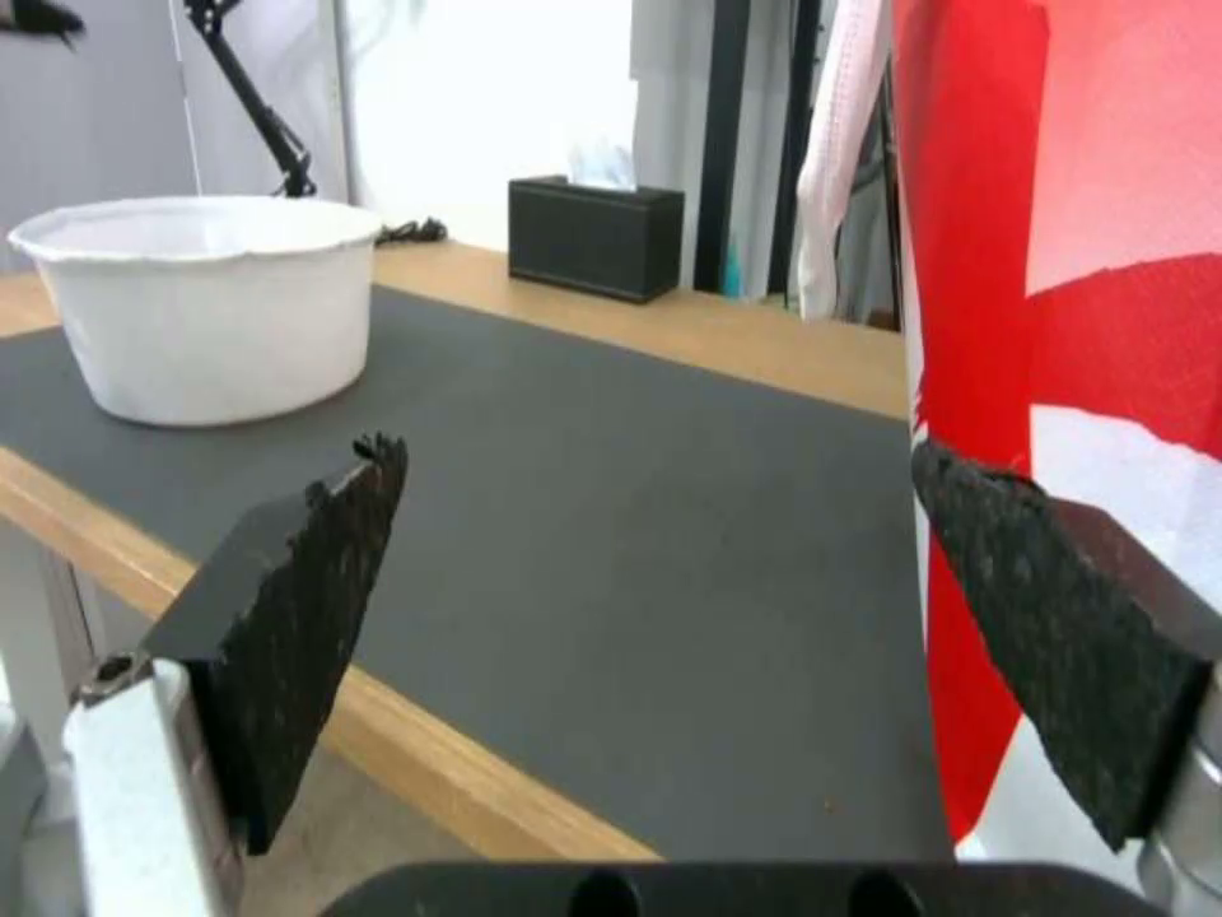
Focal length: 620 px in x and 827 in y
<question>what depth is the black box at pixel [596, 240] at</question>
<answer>30 in</answer>
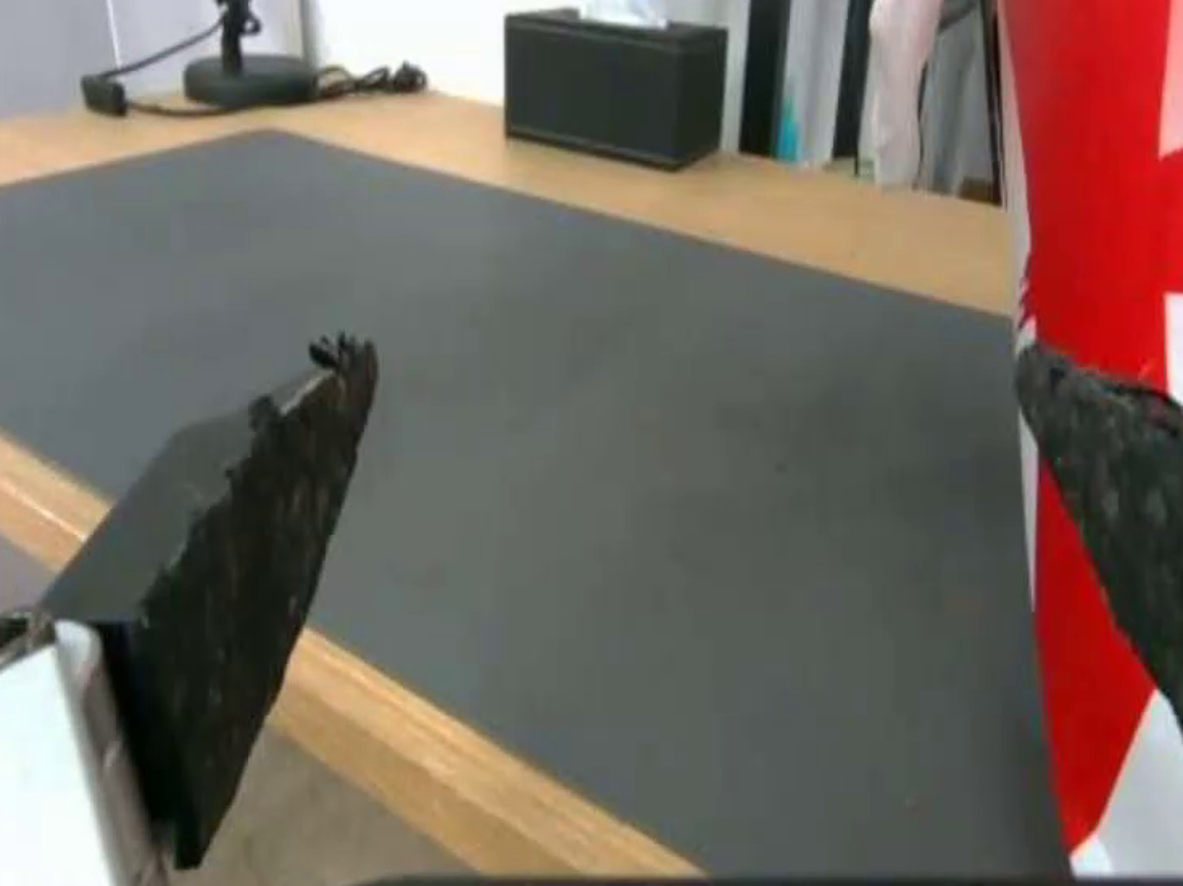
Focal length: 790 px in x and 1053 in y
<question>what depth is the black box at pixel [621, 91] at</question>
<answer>30 in</answer>
